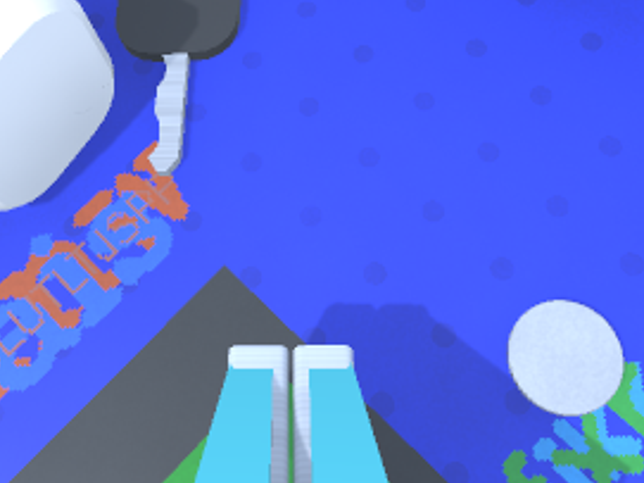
> Please report the distance between the lens and the coin located at (564, 358). In inches, please. Leave out the unit.
6.1
> At what distance from the camera does point (571, 353) appear? In inches, please. Leave out the unit.
6.1
> Estimate the camera's range to the key located at (177, 27). In inches, please. Leave out the unit.
7.0
